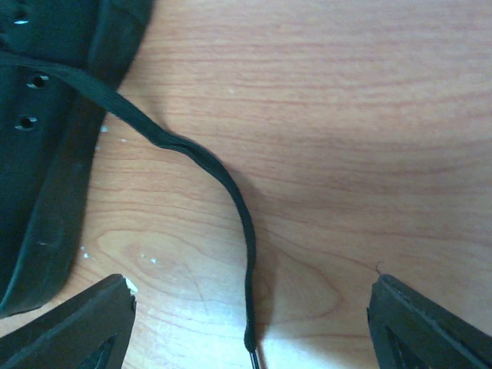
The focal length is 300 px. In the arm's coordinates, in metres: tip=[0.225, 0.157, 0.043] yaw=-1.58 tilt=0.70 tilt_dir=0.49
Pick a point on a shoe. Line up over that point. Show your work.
Shoe: at (69, 51)
Spot straight below the gripper: (280, 276)
Gap right in the picture: about -0.089 m
Gap up in the picture: about 0.101 m
Picture right, in the arm's axes = (cos(yaw), sin(yaw)) = (cos(-1.58), sin(-1.58)) = (-0.009, -1.000)
Picture up, in the arm's axes = (-sin(yaw), cos(yaw)) = (1.000, -0.009)
Move = gap right * picture right + gap up * picture up = -0.089 * (-0.009, -1.000) + 0.101 * (1.000, -0.009) = (0.102, 0.088) m
Goal = tip + move = (0.225, 0.157) + (0.102, 0.088) = (0.327, 0.245) m
Distance to move = sqrt(0.102^2 + 0.088^2) = 0.135 m
Lined up to begin with (within 0.02 m)? 0.135 >= 0.02, so no
